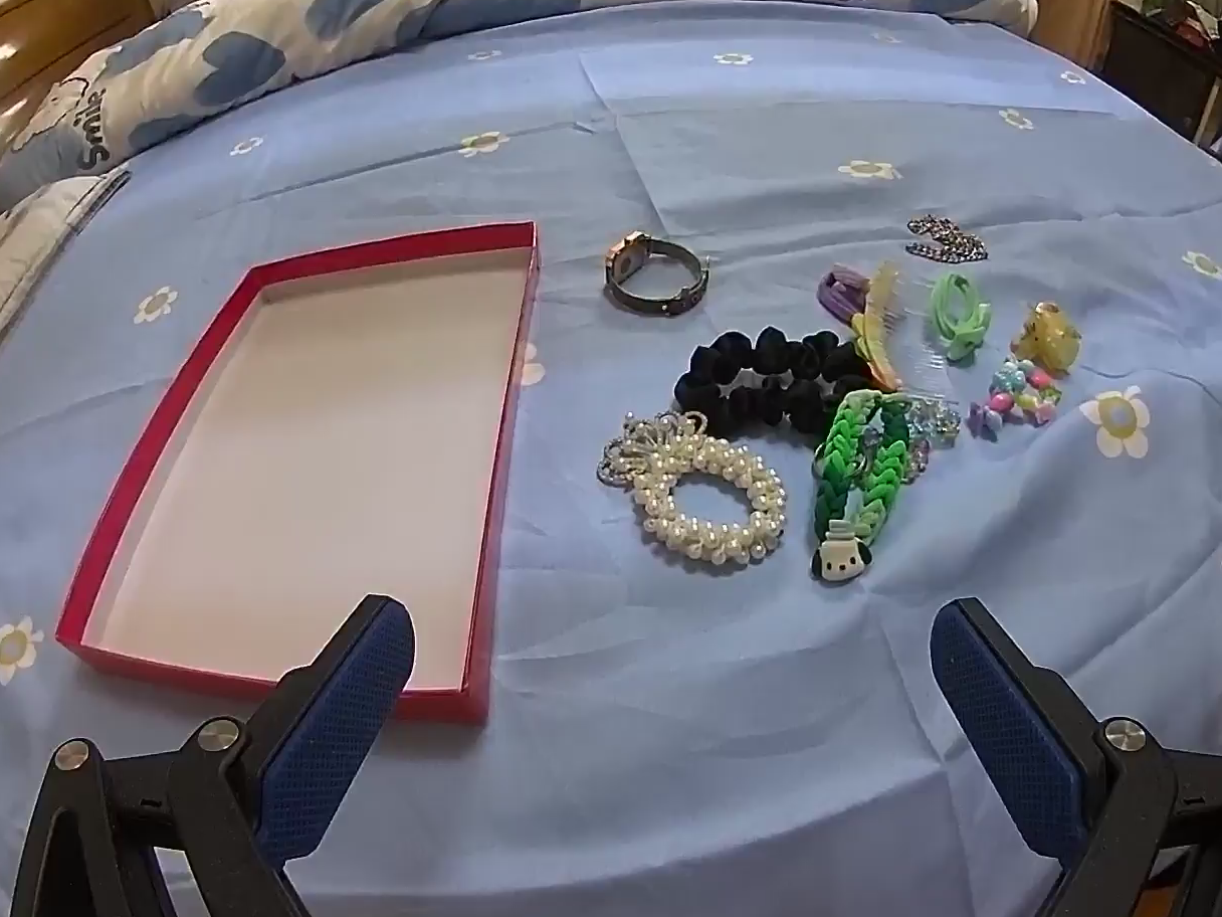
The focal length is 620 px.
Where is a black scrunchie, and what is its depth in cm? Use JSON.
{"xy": [810, 374], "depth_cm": 28.8}
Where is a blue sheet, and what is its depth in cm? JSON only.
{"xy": [721, 818], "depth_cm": 16.1}
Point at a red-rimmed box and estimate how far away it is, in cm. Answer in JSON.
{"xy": [325, 450], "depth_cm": 27.2}
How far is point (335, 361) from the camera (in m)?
0.316
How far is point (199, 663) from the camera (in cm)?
18.8
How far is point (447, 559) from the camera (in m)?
0.231
